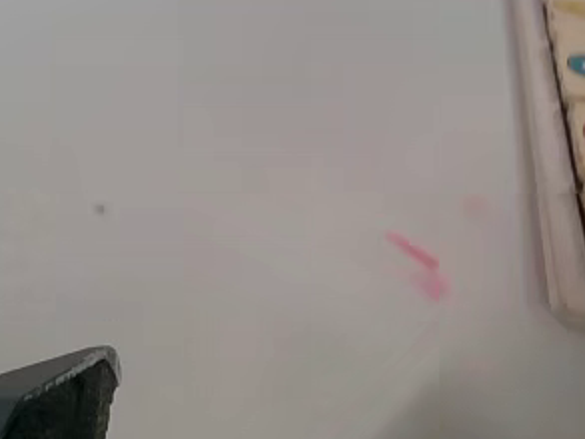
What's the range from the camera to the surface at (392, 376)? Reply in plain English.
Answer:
Maybe 14.6 cm.
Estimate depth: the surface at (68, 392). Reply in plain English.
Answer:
Around 8.4 cm.
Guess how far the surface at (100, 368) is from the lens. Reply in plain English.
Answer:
The depth is 9.5 cm.
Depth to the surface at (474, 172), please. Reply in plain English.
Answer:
Approximately 19.7 cm.
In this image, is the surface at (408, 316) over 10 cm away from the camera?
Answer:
yes
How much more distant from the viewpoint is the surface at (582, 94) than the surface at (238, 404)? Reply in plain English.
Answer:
By about 8.4 cm.
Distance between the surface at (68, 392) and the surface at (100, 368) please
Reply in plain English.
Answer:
Around 1.1 cm.
